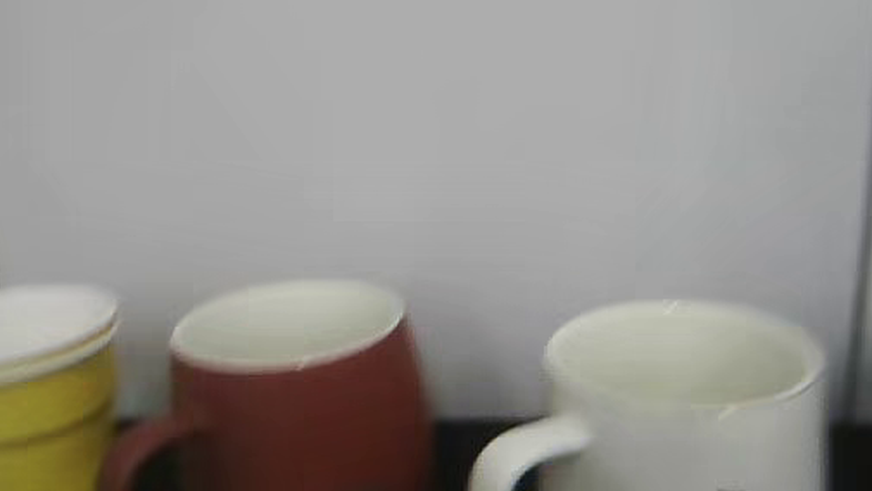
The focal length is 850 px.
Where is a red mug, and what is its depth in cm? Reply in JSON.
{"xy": [290, 417], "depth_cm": 26.4}
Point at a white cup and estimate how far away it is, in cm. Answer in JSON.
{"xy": [698, 476], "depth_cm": 21.8}
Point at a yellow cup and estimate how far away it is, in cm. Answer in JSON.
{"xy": [40, 417], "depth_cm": 28.7}
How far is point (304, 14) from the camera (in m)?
0.35
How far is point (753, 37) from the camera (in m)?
0.34
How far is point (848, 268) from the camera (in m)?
0.38
